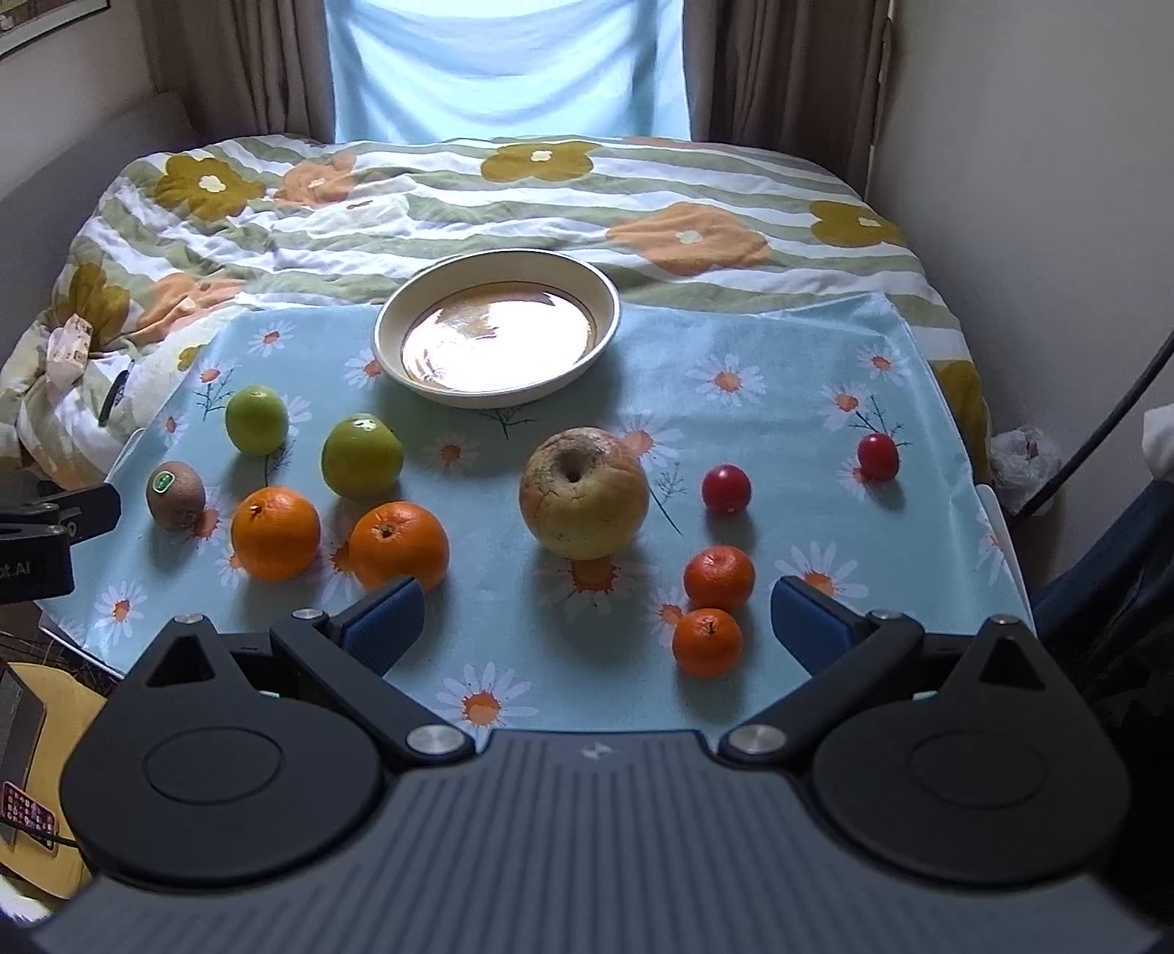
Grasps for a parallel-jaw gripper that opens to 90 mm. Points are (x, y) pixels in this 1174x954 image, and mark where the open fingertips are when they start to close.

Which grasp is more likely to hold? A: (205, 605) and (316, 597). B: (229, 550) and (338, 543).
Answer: B

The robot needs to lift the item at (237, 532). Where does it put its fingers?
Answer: [[236, 583], [328, 500]]

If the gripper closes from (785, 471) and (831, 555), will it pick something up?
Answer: No

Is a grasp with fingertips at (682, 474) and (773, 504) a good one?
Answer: Yes

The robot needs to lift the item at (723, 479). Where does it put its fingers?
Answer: [[685, 487], [762, 511]]

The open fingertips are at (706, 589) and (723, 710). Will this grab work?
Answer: No

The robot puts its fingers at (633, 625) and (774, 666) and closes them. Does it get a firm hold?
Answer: Yes

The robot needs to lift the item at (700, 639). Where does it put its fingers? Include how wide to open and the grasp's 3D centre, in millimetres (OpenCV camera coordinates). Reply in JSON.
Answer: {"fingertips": [[655, 625], [752, 672]], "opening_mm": 59, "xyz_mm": [59, 106, 275]}

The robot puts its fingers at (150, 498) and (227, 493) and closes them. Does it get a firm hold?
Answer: Yes

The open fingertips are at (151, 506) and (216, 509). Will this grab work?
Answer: Yes

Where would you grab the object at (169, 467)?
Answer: [[153, 538], [213, 473]]

